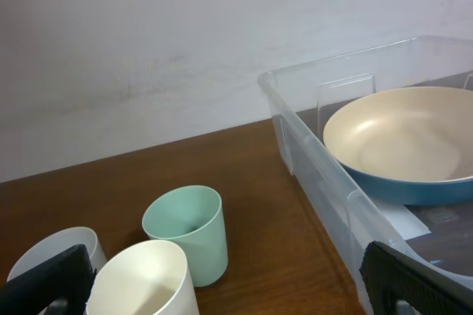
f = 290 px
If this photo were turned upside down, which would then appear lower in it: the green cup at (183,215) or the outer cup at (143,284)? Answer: the green cup
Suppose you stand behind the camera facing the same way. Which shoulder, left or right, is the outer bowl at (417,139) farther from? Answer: left
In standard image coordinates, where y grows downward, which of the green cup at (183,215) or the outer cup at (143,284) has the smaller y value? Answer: the green cup
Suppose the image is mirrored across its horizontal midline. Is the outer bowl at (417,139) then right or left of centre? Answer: right
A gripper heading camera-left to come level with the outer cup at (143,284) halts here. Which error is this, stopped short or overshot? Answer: stopped short
